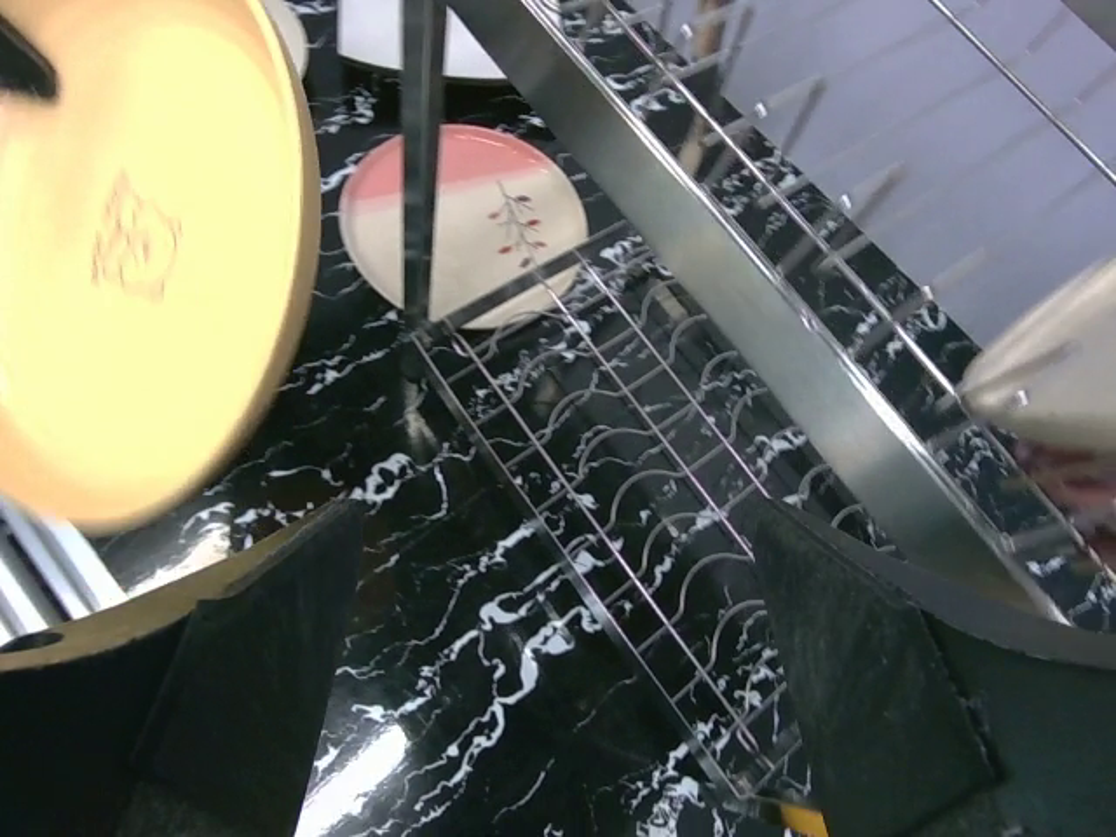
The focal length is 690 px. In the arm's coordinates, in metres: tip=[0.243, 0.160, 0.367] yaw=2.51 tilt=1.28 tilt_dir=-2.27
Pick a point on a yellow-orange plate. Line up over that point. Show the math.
Yellow-orange plate: pixel (161, 196)
Where the gripper would land: (459, 655)
Gap right in the image ~ -0.130 m
Gap up in the image ~ 0.133 m
Image right, in the arm's axes = (cos(yaw), sin(yaw)) = (cos(2.51), sin(2.51)) = (-0.807, 0.590)
Image up, in the arm's axes = (-sin(yaw), cos(yaw)) = (-0.590, -0.807)
Move = gap right * image right + gap up * image up = -0.130 * (-0.807, 0.590) + 0.133 * (-0.590, -0.807) = (0.026, -0.184) m
New position = tip + move = (0.243, 0.160) + (0.026, -0.184) = (0.269, -0.024) m
Length of the move = sqrt(0.026**2 + (-0.184)**2) = 0.186 m
Lined up before moving (within 0.02 m)? 0.186 >= 0.02, so no
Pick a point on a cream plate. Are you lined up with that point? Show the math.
Cream plate: pixel (1043, 382)
Where the gripper would land: (459, 655)
Gap right in the image ~ 0.117 m
Gap up in the image ~ 0.033 m
Image right, in the arm's axes = (cos(yaw), sin(yaw)) = (cos(2.51), sin(2.51)) = (-0.807, 0.590)
Image up, in the arm's axes = (-sin(yaw), cos(yaw)) = (-0.590, -0.807)
Move = gap right * image right + gap up * image up = 0.117 * (-0.807, 0.590) + 0.033 * (-0.590, -0.807) = (-0.114, 0.042) m
New position = tip + move = (0.243, 0.160) + (-0.114, 0.042) = (0.129, 0.202) m
Length of the move = sqrt((-0.114)**2 + 0.042**2) = 0.121 m
Lined up (within 0.02 m)? 0.121 >= 0.02, so no
